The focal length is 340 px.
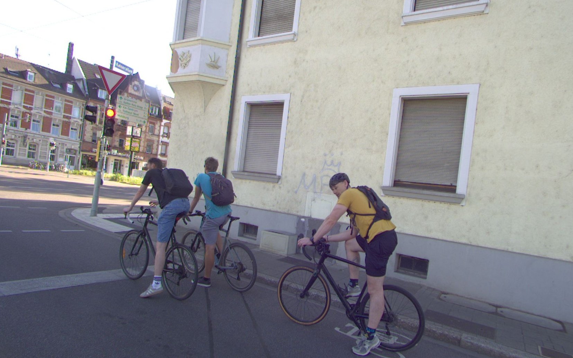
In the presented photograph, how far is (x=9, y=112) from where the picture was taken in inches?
1911

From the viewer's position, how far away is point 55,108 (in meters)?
53.2

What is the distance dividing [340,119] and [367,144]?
2.77 ft

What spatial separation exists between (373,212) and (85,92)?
63.8 metres

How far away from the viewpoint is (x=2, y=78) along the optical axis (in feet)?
155

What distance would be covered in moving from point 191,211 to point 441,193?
4308 mm

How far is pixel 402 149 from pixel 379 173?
64cm

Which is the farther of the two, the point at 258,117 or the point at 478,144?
the point at 258,117

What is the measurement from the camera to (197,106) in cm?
989

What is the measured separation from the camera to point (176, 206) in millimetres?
4361

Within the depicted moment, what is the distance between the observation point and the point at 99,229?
341 inches

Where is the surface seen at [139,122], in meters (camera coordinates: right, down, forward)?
(-4.70, -1.73, 11.24)

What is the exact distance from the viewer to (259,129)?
8.85 metres

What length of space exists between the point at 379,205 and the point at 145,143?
6797cm

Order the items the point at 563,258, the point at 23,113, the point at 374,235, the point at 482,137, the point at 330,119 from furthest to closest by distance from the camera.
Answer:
the point at 23,113 → the point at 330,119 → the point at 482,137 → the point at 563,258 → the point at 374,235

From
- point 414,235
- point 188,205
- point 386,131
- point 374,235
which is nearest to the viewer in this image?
point 374,235

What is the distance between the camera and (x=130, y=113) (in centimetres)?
1097

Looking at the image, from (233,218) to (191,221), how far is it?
2.08ft

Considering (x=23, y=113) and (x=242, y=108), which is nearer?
(x=242, y=108)

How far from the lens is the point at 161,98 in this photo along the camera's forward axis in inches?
2736

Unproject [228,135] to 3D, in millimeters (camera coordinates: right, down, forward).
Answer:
(-1495, -1074, 9032)

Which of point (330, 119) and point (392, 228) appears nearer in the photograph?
point (392, 228)

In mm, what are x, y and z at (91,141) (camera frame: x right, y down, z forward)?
(-31831, -5801, 57512)
